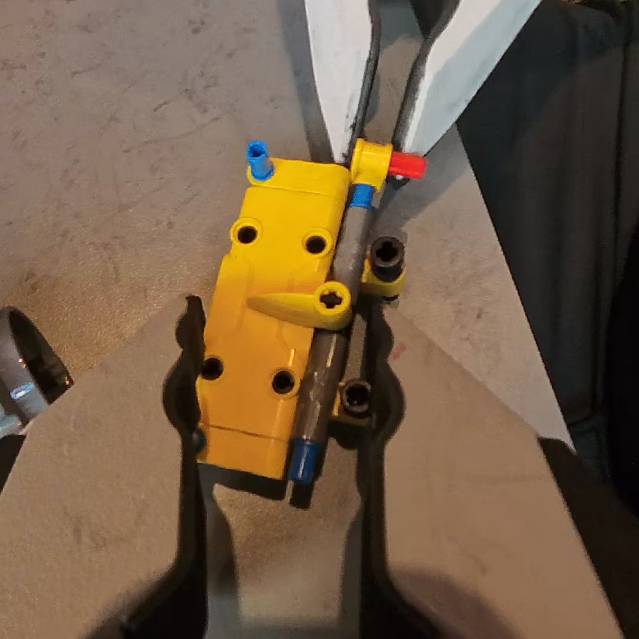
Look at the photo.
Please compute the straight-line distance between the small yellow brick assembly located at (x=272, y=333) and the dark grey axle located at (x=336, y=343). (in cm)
Close to 1.4 cm.
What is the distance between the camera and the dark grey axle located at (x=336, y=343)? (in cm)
13.3 cm.
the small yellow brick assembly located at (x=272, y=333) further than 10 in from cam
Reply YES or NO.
NO
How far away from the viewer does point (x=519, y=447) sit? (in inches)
Around 3.6 in.
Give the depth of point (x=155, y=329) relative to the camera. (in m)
0.117 m, roughly.
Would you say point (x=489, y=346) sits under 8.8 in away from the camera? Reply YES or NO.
YES
